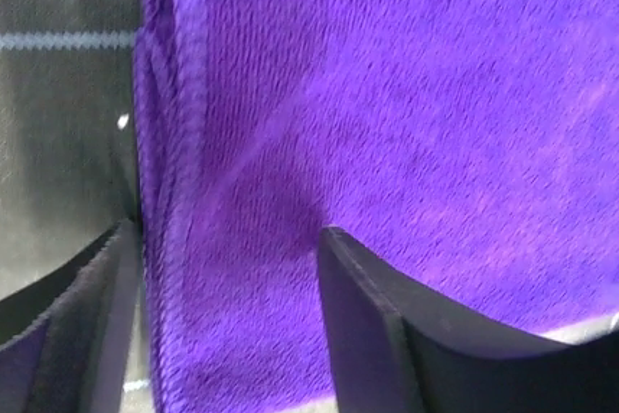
How far from the tips of my gripper is the purple towel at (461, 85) in centimetres? No need to be exact. Digits only.
8
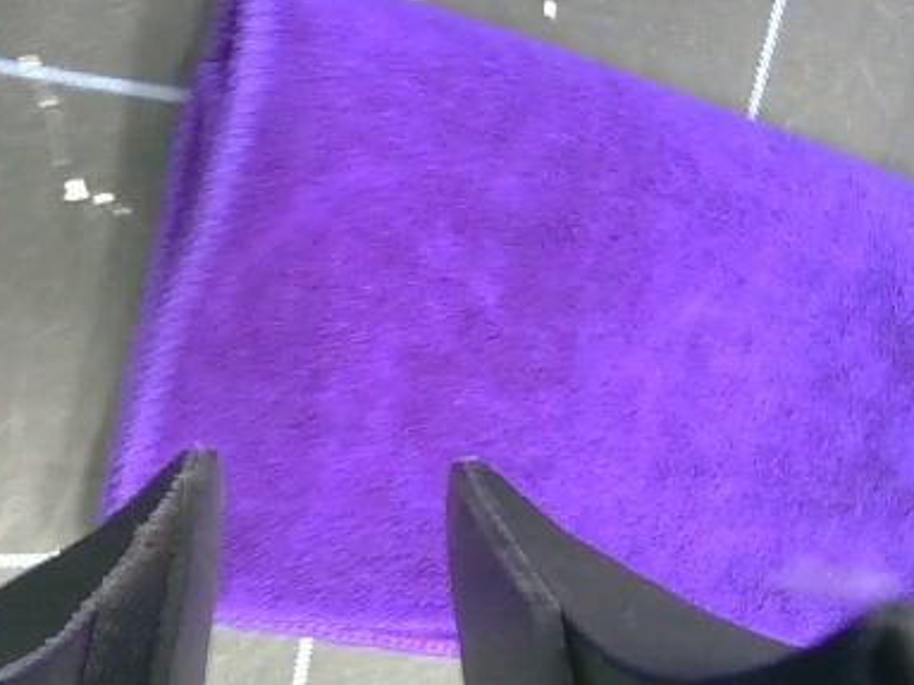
How far from the tips of my gripper is the purple towel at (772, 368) in centimetres? No need to be exact. Digits only.
18
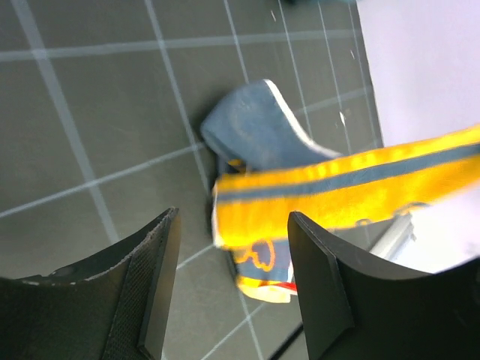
How far from the tips of my gripper is the yellow towel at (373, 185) in centimetres? No need to be exact. Digits only.
15
